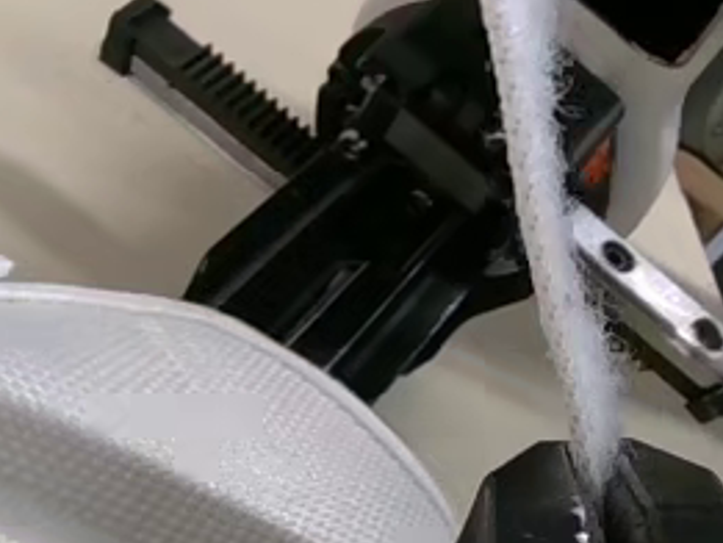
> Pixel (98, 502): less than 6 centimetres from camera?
nope
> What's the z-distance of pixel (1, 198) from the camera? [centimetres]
Somewhere near 20.3 centimetres.
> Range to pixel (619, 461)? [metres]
0.089 metres.
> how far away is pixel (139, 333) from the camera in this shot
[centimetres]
About 10.5 centimetres.
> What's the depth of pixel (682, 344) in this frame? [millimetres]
169 millimetres or so.
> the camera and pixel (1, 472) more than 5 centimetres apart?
yep
